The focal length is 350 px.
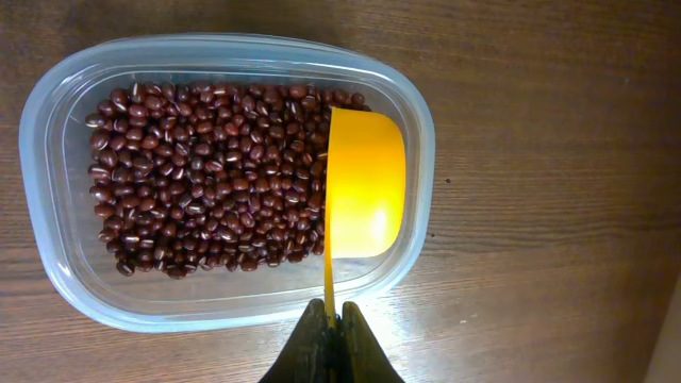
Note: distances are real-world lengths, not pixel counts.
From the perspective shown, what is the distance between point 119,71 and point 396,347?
0.267 meters

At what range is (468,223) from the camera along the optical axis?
274 mm

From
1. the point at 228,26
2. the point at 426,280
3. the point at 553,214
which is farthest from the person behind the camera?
the point at 553,214

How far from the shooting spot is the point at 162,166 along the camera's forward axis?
15.9 cm

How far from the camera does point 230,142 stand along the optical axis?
16.5 centimetres

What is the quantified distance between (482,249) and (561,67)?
6.08 inches

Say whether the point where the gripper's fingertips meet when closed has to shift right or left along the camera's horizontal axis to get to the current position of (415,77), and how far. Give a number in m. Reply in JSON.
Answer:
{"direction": "right", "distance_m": 0.052}

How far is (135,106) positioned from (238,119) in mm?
43

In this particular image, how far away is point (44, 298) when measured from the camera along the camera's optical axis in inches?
7.77

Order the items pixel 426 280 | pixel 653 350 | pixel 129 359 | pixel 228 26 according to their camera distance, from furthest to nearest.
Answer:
pixel 653 350
pixel 426 280
pixel 129 359
pixel 228 26

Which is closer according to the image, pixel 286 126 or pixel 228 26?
pixel 286 126

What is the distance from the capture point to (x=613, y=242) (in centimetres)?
33.0

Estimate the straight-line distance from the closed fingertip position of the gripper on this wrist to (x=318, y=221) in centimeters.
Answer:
9.6

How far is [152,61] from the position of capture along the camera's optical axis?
4.80 inches

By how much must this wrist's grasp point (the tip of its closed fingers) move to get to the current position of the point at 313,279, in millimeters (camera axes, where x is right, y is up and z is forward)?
(-17, -28, 150)

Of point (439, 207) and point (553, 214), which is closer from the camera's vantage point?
point (439, 207)

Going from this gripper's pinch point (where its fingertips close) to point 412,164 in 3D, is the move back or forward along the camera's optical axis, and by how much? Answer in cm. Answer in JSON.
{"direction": "forward", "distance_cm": 7.3}

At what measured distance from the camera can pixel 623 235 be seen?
1.090 ft

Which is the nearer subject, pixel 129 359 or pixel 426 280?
pixel 129 359

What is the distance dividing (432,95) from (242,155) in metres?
0.141

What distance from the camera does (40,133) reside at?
11.8cm

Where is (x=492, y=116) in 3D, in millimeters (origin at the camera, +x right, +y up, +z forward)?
(115, 55, 256)

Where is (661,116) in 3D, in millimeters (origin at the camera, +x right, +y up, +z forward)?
(291, 67, 307)

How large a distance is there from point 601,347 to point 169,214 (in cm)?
44.6

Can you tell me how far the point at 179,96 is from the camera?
15.6 cm

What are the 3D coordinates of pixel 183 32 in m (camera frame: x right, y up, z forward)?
(-0.084, 0.086, 0.186)

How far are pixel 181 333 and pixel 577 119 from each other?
340mm
